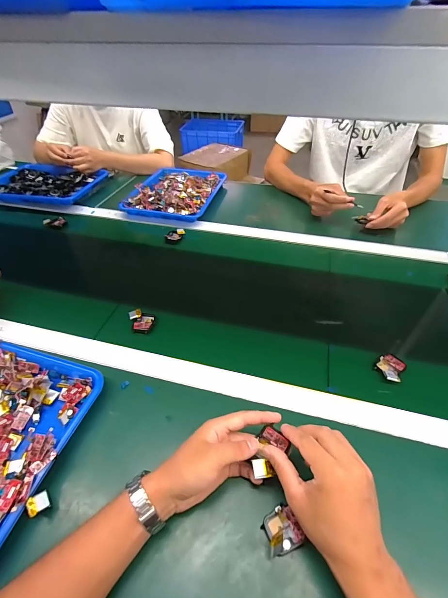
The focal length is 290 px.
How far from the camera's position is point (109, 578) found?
10.81 inches

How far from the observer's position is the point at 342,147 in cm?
87.9

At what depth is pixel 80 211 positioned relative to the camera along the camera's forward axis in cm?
82.8

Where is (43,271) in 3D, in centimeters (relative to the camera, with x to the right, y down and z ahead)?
(-51.5, -7.8, 83.2)

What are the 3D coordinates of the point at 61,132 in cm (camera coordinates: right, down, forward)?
(-59.7, -61.1, 106.9)

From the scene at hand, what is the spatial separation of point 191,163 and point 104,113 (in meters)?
1.258

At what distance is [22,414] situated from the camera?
0.395m

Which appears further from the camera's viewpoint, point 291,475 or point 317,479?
point 291,475

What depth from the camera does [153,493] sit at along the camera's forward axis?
30.1cm

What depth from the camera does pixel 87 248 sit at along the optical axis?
1.057 metres

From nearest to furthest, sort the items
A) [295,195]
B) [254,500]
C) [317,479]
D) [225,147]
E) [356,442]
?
1. [317,479]
2. [254,500]
3. [356,442]
4. [295,195]
5. [225,147]

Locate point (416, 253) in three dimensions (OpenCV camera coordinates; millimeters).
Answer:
(450, -107, 680)

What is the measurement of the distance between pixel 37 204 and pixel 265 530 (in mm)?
900

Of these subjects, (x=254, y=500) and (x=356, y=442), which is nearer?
(x=254, y=500)

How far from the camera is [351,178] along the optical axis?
3.047ft

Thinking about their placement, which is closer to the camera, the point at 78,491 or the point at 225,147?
the point at 78,491

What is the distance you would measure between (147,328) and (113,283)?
774mm

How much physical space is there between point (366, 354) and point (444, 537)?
234 mm

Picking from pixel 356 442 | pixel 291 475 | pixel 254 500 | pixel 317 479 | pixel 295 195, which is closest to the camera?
pixel 317 479

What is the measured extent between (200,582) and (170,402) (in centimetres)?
20.1

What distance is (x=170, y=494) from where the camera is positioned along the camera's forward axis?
0.301m

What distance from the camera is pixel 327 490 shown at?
265 millimetres

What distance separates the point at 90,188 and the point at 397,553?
3.322 feet
